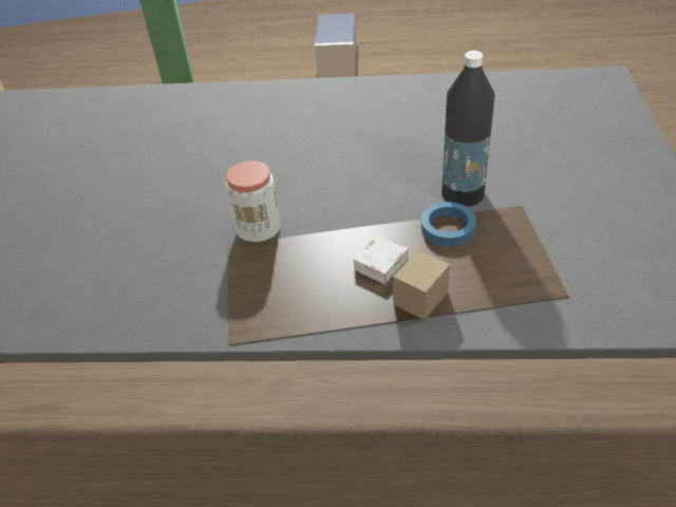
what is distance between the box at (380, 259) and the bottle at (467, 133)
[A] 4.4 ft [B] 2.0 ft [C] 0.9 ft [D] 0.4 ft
C
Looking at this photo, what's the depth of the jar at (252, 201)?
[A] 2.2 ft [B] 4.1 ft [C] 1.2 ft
B
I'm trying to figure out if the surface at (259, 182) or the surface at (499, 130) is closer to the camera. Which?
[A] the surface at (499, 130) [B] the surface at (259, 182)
B
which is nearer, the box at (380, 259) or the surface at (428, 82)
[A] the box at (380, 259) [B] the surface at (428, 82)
A
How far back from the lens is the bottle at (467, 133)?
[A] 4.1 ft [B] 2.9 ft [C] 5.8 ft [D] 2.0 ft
A
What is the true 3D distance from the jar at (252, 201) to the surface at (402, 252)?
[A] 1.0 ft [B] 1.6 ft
A
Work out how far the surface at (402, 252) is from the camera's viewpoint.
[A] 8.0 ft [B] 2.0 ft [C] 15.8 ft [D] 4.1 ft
D
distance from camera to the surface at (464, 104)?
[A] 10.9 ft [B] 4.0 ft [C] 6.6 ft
B
